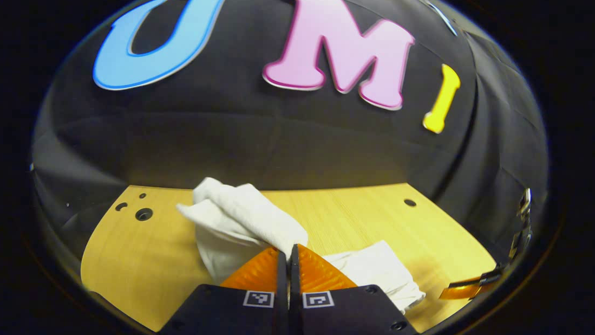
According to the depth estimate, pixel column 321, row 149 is 41.1cm from the camera.
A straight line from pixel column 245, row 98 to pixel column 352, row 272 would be 42.9cm long.
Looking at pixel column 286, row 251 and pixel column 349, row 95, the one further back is pixel column 349, row 95.
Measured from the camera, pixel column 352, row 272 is 26.7cm away.
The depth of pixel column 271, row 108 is 31.8cm.
